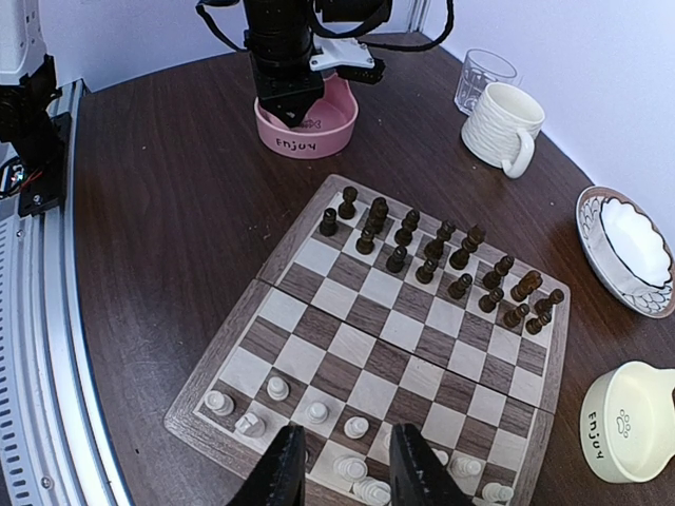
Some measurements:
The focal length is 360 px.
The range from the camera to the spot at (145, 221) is 0.337 m.
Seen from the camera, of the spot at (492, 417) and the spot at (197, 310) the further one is the spot at (197, 310).
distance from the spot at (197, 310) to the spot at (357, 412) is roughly 0.161 m
